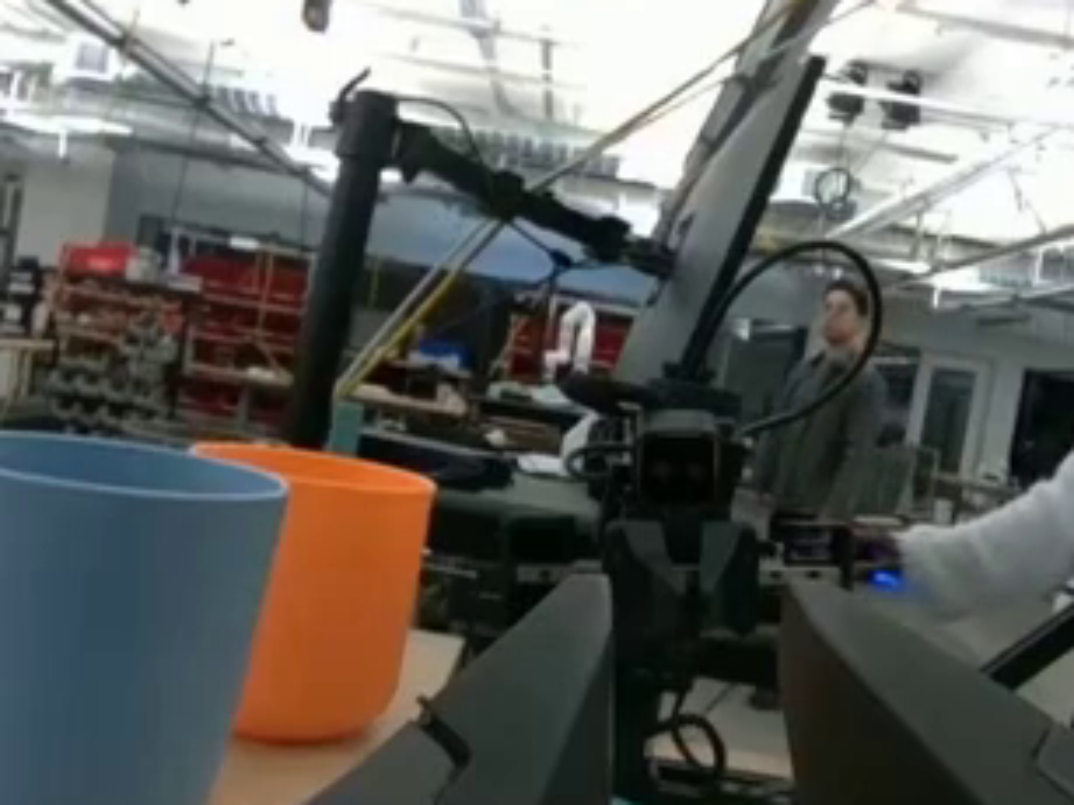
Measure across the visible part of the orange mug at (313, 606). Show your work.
True size: about 10.6 cm
Opposite edges: (313, 453), (313, 740)
Size in pixels = 740 - 453 = 287 px
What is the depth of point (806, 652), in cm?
9.4
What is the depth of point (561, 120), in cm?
524.7
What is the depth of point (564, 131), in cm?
524.9
